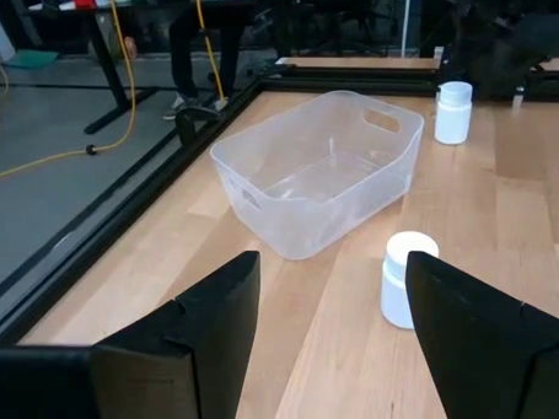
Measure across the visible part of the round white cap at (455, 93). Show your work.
Physical size ~ 3.7 cm
Edges: (440, 93), (472, 93)
Apparent size = 472 - 440 = 32 px
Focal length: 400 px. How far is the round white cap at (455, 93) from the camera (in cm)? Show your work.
Depth = focal length * physical size / apparent size = 400 * 3.7 / 32 = 46.2 cm
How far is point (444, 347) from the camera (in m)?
0.084
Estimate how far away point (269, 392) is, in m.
0.283
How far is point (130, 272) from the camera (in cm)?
39.8
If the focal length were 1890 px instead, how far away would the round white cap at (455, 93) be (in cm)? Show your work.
Depth = focal length * physical size / apparent size = 1890 * 3.7 / 32 = 218.5 cm
